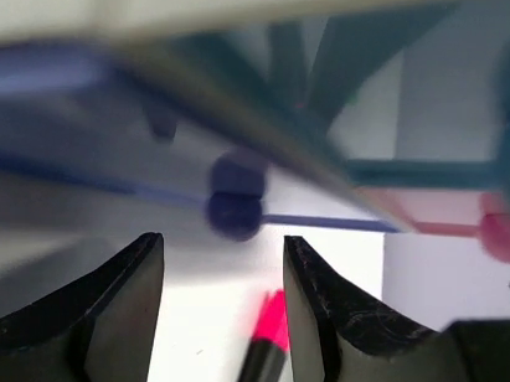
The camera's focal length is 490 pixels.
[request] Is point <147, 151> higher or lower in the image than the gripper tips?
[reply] Higher.
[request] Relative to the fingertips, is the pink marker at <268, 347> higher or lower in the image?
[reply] Lower.
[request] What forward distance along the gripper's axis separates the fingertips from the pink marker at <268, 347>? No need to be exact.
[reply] Approximately 2 centimeters.
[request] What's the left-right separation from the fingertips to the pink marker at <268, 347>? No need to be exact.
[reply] Right 2 centimeters.
